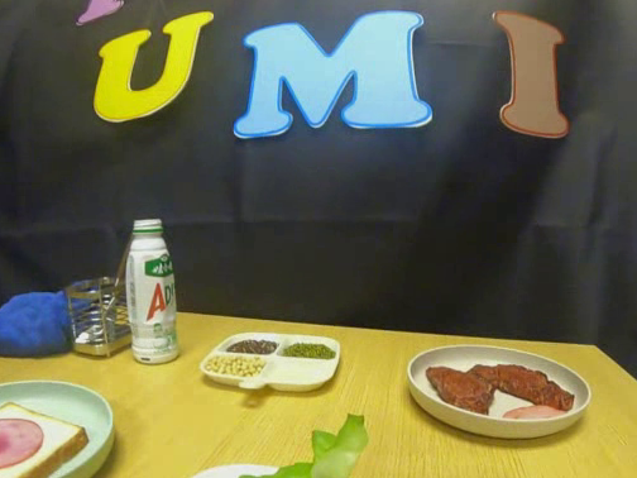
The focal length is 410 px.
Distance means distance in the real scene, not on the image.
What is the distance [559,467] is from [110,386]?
0.459 metres

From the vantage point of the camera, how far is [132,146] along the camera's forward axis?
841 millimetres

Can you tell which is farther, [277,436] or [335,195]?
[335,195]

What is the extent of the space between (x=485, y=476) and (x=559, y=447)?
0.090 metres

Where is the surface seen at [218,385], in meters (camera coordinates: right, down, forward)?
(-0.111, 0.177, 0.412)

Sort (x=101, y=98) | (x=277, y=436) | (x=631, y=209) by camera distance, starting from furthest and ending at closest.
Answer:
(x=101, y=98) → (x=631, y=209) → (x=277, y=436)

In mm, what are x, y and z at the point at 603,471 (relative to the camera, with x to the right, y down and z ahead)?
(230, 192, 218)

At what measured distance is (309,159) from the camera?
0.727 meters

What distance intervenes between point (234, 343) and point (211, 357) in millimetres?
67

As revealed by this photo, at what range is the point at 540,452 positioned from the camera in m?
0.263

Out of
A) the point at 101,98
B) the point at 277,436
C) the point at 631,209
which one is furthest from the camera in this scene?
the point at 101,98

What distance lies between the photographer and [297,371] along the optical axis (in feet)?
1.415

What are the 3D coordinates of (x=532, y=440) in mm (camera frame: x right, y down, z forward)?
(191, 191, 284)

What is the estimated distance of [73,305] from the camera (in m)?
0.486

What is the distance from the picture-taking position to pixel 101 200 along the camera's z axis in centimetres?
84.4

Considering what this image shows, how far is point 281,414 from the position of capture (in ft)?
1.145

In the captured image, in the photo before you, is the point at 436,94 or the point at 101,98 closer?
the point at 436,94

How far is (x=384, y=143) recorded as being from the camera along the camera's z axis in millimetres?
696

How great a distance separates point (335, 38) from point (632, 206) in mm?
657

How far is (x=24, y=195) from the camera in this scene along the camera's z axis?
928 millimetres

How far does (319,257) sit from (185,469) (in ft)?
1.603

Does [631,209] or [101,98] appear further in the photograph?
[101,98]

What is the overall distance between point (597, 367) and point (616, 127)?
0.496 metres
